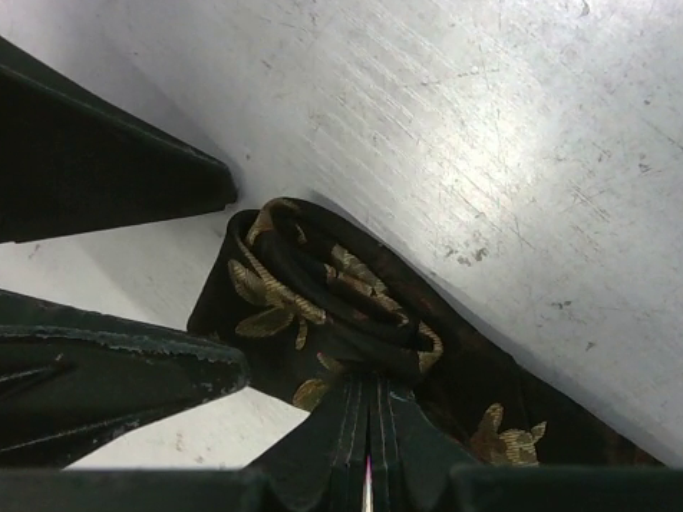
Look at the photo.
Compute the depth of point (343, 76) in camera coordinates.
A) 26 cm
B) 14 cm
B) 14 cm
Need depth of the fabric near (363, 336) from the camera.
A) 5 cm
B) 22 cm
C) 14 cm
D) 9 cm
C) 14 cm
distance camera point (148, 20)
A) 9 cm
B) 17 cm
C) 5 cm
B) 17 cm
How far from the camera would you say the small roll near (324, 290) is?
A) 5 cm
B) 8 cm
C) 14 cm
D) 3 cm
C) 14 cm
Quick one: depth of point (118, 422)?
A) 6 cm
B) 24 cm
C) 12 cm
D) 3 cm
C) 12 cm
